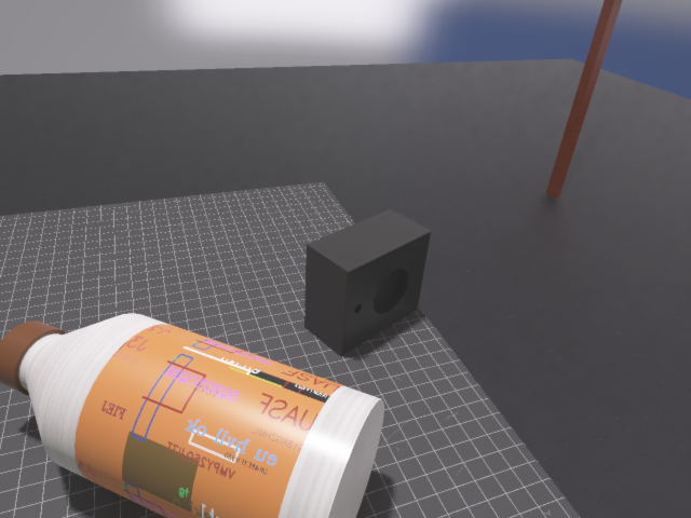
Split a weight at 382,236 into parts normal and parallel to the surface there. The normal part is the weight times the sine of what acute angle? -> About 90 degrees
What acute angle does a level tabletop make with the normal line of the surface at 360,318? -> About 0 degrees
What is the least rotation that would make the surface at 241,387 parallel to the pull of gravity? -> About 88 degrees
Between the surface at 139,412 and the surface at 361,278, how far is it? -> About 0.13 m
